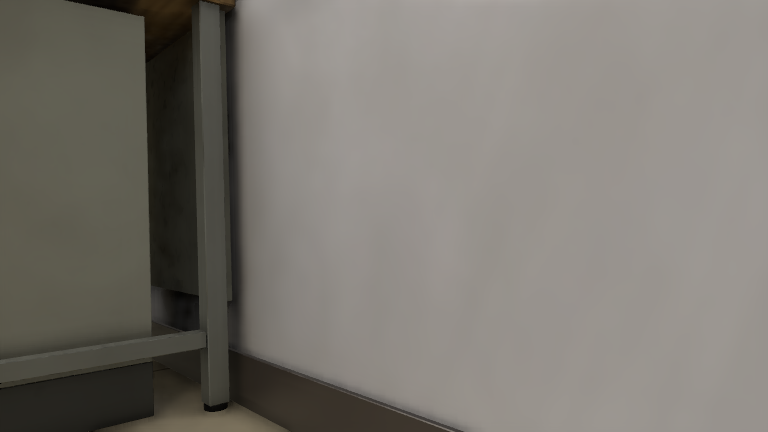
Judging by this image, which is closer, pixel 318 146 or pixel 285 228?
pixel 318 146

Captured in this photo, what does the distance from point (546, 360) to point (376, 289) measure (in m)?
0.269

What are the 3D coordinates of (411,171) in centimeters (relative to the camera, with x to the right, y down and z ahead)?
(3.5, -5.6, 69.5)

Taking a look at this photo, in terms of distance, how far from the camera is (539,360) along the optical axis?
1.823 feet

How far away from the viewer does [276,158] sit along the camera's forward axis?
95.5 centimetres

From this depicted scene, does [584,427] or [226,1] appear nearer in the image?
[584,427]

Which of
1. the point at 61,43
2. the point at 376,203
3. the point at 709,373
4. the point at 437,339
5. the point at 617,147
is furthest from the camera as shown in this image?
the point at 61,43

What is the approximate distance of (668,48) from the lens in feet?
1.496

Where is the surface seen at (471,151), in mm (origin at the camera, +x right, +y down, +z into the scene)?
(98, -72, 619)

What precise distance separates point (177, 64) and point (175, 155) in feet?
0.660

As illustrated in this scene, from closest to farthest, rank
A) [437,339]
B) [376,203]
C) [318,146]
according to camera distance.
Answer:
[437,339]
[376,203]
[318,146]

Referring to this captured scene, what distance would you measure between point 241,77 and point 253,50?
0.064m

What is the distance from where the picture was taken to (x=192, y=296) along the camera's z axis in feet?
4.125

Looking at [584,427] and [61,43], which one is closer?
[584,427]

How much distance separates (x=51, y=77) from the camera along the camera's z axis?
919 millimetres

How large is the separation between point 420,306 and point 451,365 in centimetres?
8.1

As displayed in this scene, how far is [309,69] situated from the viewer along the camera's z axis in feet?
2.856

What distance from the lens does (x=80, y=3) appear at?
37.45 inches

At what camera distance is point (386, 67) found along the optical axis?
0.729m

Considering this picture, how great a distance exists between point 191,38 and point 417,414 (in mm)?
897

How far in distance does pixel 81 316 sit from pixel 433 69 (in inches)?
28.54

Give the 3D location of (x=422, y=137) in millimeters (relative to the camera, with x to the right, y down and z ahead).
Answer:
(47, -97, 679)

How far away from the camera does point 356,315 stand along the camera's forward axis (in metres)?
0.787
